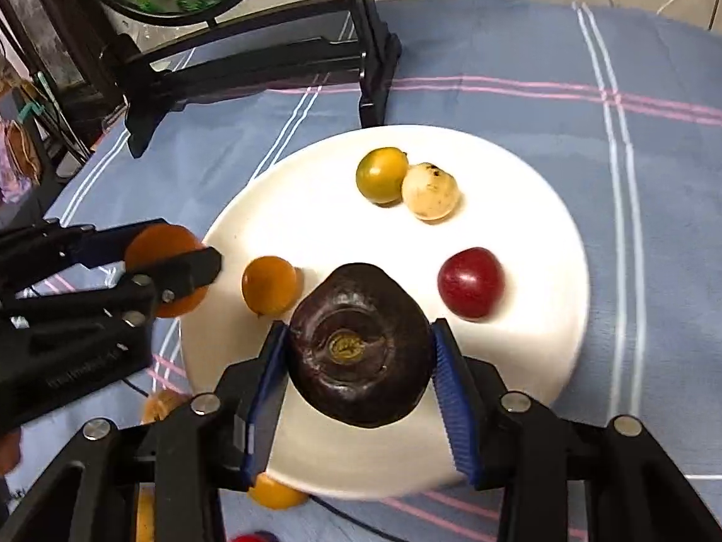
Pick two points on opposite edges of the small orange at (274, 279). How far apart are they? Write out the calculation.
Real size ≈ 4.1 cm
Edges: (255, 315), (285, 260)
Apparent size = √((285 - 255)² + (315 - 260)²) = 63 px
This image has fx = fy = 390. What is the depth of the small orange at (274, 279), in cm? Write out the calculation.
Distance = focal length × real size / apparent size = 390 × 4.1 / 63 = 25.4 cm
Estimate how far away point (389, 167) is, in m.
0.27
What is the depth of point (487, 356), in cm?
20.0
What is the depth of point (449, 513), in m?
0.16
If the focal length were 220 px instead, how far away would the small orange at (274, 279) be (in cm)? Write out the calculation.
Distance = focal length × real size / apparent size = 220 × 4.1 / 63 = 14.3 cm
